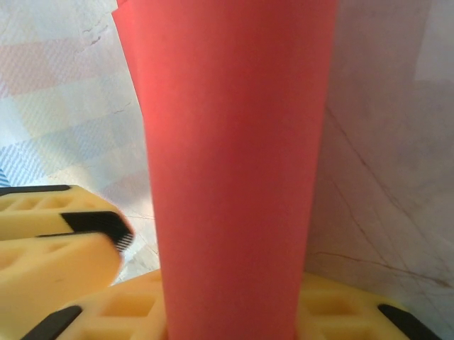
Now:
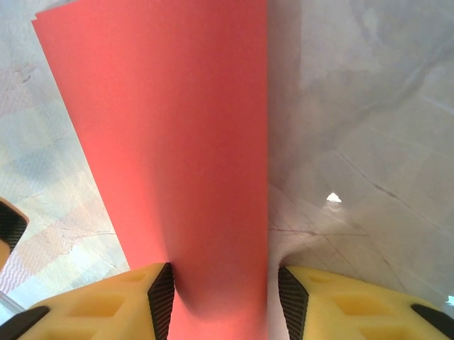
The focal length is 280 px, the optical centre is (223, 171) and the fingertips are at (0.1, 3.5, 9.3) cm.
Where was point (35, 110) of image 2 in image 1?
[100, 77]
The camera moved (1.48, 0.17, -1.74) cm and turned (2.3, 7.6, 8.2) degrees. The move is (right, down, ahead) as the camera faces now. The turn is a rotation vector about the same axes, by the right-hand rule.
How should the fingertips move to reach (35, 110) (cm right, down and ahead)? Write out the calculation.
Match in image 1: (100, 77)
Lens distortion: small
Corrected for the turn = (100, 77) rotated by (-2.3, -7.6, -8.2) degrees = (42, 105)
Parallax in x = 42 - 35 = 7 px, too small to triangulate
Estimated depth ≈ 12.4 cm
Right of the camera ≈ -8.5 cm
Down from the camera ≈ -2.7 cm
Offset = (right, down, depth) - fingertips = (-8.5, -2.7, 12.4) - (0.1, 3.5, 9.3) = (-8.6, -6.2, 3.1) cm
Between the fingers? no
